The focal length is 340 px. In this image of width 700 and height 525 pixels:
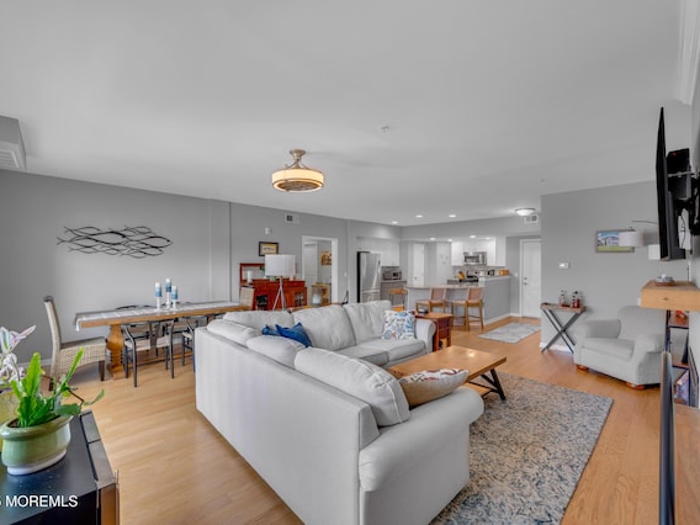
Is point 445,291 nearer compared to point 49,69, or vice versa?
point 49,69

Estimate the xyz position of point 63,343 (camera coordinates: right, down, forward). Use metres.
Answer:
(-3.64, 1.03, 4.35)

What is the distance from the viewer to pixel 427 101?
2.42 metres

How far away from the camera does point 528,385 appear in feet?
12.3

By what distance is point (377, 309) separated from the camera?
4330mm

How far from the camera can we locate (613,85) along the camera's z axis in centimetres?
219

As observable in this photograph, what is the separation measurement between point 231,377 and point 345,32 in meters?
2.29

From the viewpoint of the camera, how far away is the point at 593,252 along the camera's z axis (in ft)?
16.2

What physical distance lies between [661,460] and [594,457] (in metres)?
2.45

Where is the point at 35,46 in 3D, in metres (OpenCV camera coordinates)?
(-1.69, -1.16, 1.84)

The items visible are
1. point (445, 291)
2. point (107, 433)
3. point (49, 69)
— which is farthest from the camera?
point (445, 291)

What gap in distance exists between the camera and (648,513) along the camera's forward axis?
1.84 m

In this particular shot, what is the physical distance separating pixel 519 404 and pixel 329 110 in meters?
3.12

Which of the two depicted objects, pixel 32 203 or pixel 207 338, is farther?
pixel 32 203

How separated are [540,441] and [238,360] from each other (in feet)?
7.63

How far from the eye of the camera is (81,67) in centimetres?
203

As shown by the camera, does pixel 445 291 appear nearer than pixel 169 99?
No

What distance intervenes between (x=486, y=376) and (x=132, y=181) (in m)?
5.26

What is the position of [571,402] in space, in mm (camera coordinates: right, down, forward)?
(2140, 1355, 3285)

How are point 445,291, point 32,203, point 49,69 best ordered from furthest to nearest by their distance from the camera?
1. point 445,291
2. point 32,203
3. point 49,69

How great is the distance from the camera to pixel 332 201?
6225 mm

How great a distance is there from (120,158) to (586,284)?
6321mm

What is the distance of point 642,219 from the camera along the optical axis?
4.59m
